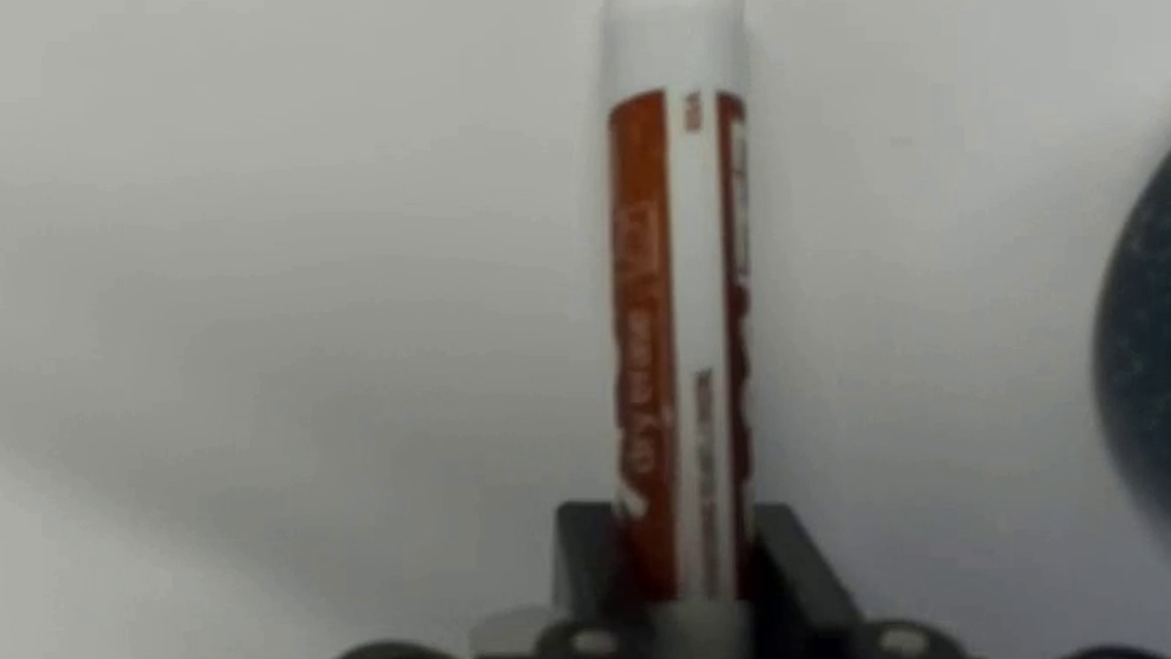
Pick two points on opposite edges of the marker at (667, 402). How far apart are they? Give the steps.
Real size ~ 1.6 cm
Edges: (616, 404), (746, 401)
Apparent size = sqrt((746 - 616)**2 + (404 - 401)**2) = 130 px
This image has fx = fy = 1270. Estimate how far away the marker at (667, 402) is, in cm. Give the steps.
Distance from the camera = focal length * real size / apparent size = 1270 * 1.6 / 130 = 15.6 cm
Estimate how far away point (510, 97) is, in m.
0.181
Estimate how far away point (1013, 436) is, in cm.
20.3
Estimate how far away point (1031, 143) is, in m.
0.184
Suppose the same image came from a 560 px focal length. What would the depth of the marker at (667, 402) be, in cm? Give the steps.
Distance from the camera = focal length * real size / apparent size = 560 * 1.6 / 130 = 6.9 cm
